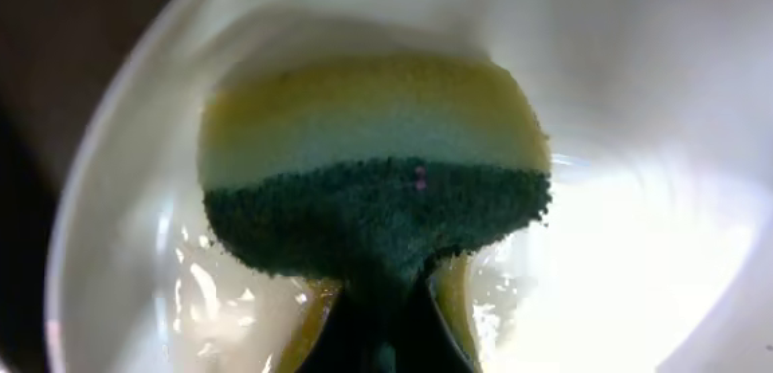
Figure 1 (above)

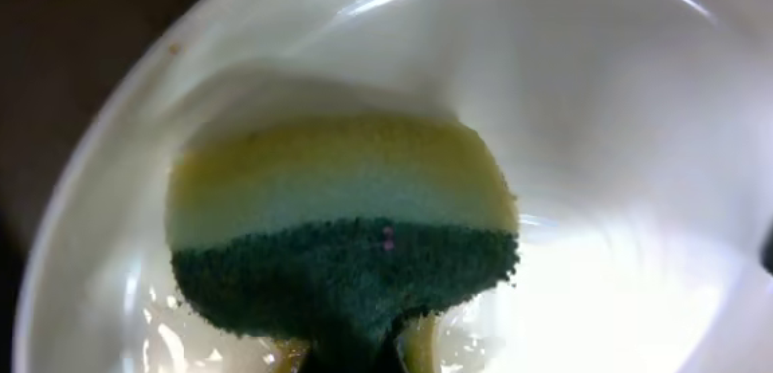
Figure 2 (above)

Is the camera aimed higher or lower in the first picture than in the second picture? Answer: lower
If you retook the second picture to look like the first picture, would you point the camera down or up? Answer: down
